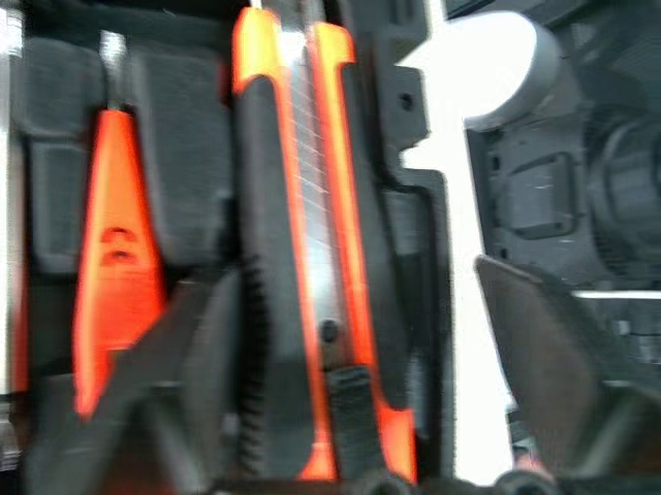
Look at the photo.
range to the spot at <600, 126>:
0.29 m
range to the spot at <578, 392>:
0.06 m
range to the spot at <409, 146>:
0.11 m
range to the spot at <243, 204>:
0.10 m
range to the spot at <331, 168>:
0.10 m
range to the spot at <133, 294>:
0.09 m
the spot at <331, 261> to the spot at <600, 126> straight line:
0.28 m
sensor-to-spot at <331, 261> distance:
0.10 m
